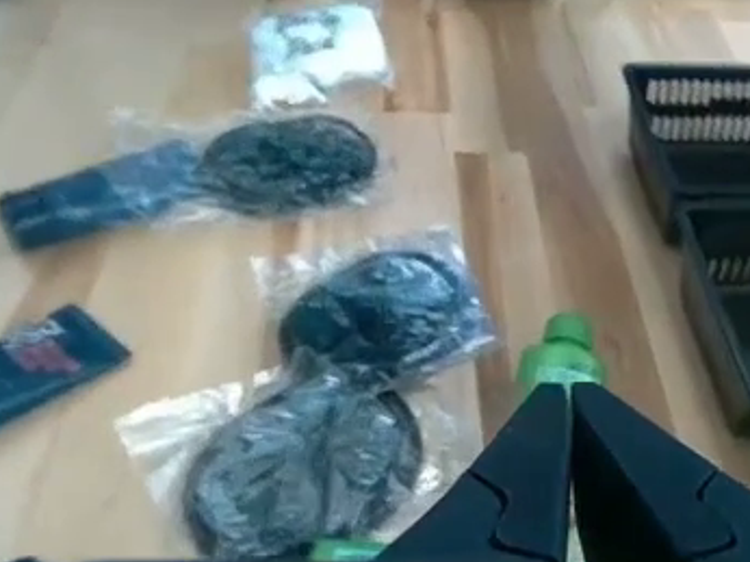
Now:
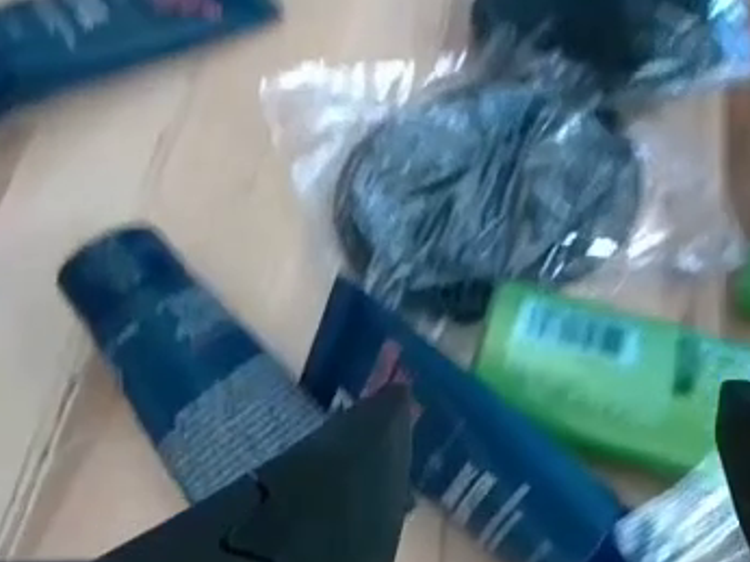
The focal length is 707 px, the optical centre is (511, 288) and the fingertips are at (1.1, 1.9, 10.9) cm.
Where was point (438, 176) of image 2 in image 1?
[265, 468]
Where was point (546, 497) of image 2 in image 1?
out of view
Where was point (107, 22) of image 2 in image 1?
out of view
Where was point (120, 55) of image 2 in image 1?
out of view
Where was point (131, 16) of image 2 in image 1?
[2, 384]
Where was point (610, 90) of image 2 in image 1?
[388, 376]
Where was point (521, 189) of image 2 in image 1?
[330, 466]
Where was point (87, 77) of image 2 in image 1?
out of view
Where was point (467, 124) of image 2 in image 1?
[283, 423]
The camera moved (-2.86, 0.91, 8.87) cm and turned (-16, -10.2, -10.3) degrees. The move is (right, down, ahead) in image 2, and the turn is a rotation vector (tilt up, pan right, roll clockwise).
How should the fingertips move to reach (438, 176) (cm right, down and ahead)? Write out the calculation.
Same point in image 1: (265, 468)
Lens distortion: small
With the camera's turn undone = (265, 468) rotated by (16, 10.2, 10.3) degrees = (394, 231)
Parallax in y = 231 − 176 = 55 px
Pixels from centre = 231 − 288 = -57 px
Depth = (focal length × move down − pixels from centre × move ahead) / parallax = (707 × 0.91 − (-57) × 8.87) / 55 = (643.37 − (-505.59)) / 55 = 1148.96 / 55 = 20.9 cm
Right of the camera = (x − centre x) × depth / focal length = (438 − 511) × 20.9 / 707 = -2.2 cm
Down from the camera = (y − centre y) × depth / focal length = (176 − 288) × 20.9 / 707 = -3.3 cm
Offset = (right, down, depth) − fingertips = (-2.2, -3.3, 20.9) − (1.1, 1.9, 10.9) = (-3.3, -5.2, 10.0) cm
Between the fingers? no
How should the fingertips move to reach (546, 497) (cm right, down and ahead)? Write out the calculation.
Same point in image 1: out of view, so can't triangulate
Depth ≈ 15.4 cm
Right of the camera = (x − centre x) × depth / focal length = (546 − 511) × 15.4 / 707 = 0.8 cm
Down from the camera = (y − centre y) × depth / focal length = (497 − 288) × 15.4 / 707 = 4.6 cm
Offset = (right, down, depth) − fingertips = (0.8, 4.6, 15.4) − (1.1, 1.9, 10.9) = (-0.3, 2.7, 4.5) cm
Between the fingers? no
